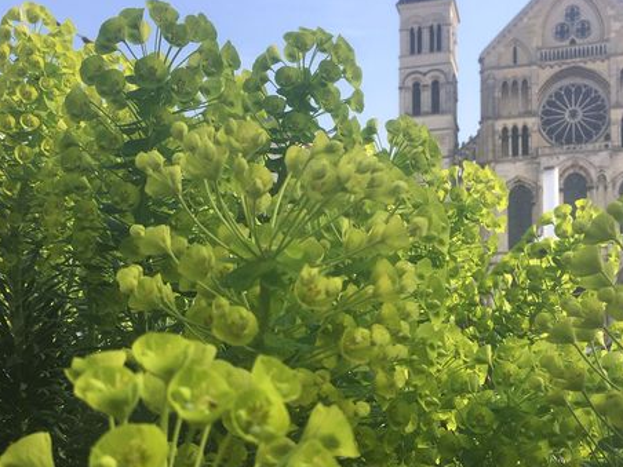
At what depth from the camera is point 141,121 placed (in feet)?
4.71

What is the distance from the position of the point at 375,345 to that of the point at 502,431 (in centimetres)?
54

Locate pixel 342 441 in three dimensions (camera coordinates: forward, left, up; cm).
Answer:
(73, -3, -18)

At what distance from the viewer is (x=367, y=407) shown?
3.81 feet

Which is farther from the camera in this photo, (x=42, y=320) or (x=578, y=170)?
(x=578, y=170)

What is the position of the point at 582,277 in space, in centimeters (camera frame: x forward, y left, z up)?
(132, -41, -7)

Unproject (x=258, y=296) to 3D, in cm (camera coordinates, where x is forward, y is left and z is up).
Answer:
(109, 7, -8)

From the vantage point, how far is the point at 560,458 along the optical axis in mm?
1581

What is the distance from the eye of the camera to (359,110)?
1.64 meters

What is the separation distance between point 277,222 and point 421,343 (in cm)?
44

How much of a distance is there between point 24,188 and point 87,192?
0.43m

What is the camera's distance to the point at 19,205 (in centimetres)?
190

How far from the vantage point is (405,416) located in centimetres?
132

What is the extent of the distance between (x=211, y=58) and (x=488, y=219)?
6.24 feet

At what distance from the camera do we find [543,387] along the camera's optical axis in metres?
1.41

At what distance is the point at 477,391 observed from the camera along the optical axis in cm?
162

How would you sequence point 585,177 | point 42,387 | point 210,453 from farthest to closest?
point 585,177 > point 42,387 > point 210,453

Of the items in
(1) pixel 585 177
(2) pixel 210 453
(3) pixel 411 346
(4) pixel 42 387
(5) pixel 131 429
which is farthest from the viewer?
(1) pixel 585 177

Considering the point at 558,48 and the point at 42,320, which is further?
the point at 558,48

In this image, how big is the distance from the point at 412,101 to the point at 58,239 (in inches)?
1113

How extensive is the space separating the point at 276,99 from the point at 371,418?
1.86 ft

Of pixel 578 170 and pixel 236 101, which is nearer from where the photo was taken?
pixel 236 101

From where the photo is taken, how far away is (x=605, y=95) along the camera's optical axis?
89.7ft
